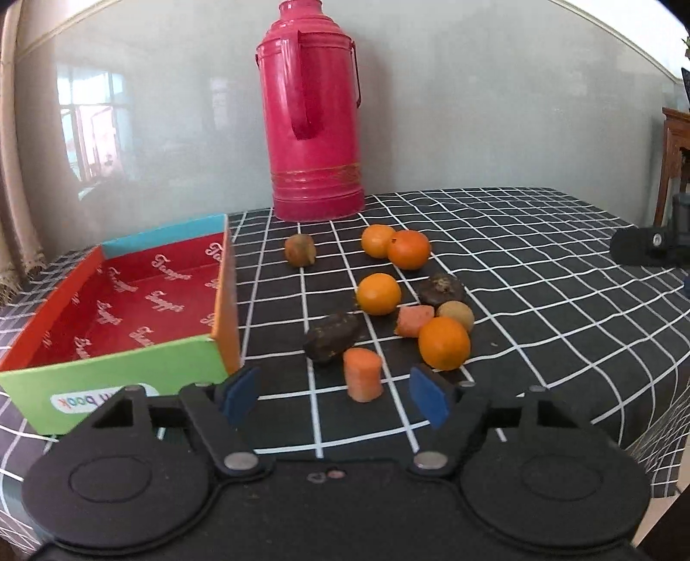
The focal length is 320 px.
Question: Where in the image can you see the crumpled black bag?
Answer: This image doesn't seem to have a crumpled black bag in it.

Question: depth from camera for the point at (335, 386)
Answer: 18.3 cm

